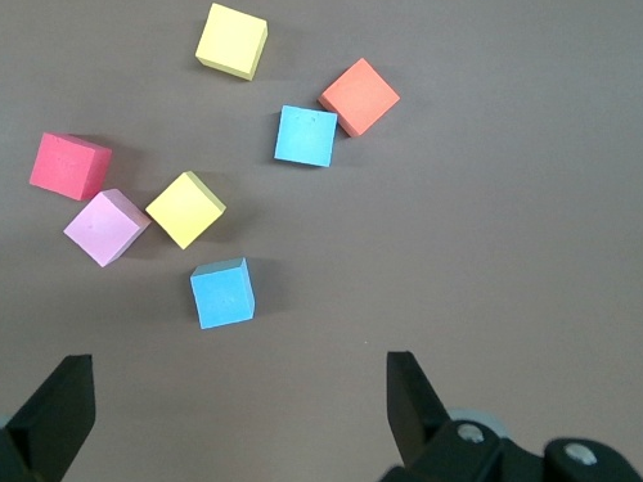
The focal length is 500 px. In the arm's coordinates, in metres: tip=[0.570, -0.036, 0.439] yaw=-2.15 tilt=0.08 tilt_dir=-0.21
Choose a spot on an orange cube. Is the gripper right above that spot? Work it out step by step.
Orange cube: at (359, 97)
Spot straight below the gripper: (271, 214)
Error right in the image ≈ 0.097 m
Error up in the image ≈ 0.134 m
Image right, in the arm's axes = (cos(yaw), sin(yaw)) = (cos(-2.15), sin(-2.15)) = (-0.547, -0.837)
Image up, in the arm's axes = (-sin(yaw), cos(yaw)) = (0.837, -0.547)
Move = error right × image right + error up × image up = 0.097 × (-0.547, -0.837) + 0.134 × (0.837, -0.547) = (0.059, -0.154) m
New position = tip + move = (0.570, -0.036) + (0.059, -0.154) = (0.629, -0.190) m
Distance to move = √(0.059² + (-0.154)²) = 0.165 m
Lined up (within 0.02 m)? 0.165 ≥ 0.02, so no
